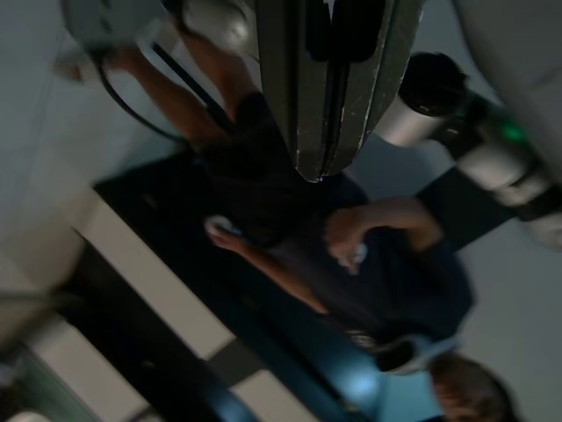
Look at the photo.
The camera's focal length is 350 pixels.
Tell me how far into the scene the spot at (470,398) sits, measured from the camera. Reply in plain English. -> Seen from the camera, the spot at (470,398) lies at a depth of 84.4 centimeters.
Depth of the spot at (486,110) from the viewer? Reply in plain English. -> Looking through the camera, the spot at (486,110) is about 34.9 centimeters away.
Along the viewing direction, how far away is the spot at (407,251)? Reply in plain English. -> The camera sees the spot at (407,251) at a depth of 95.4 centimeters.
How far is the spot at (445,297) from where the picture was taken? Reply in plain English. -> The image puts the spot at (445,297) at a depth of 92.2 centimeters.
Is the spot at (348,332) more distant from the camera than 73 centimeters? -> yes
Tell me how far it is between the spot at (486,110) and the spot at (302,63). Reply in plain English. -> Measured point to point, the spot at (486,110) and the spot at (302,63) are 35.5 centimeters apart.
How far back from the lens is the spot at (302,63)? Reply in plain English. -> The spot at (302,63) lies at roughly 6.9 centimeters from the camera.
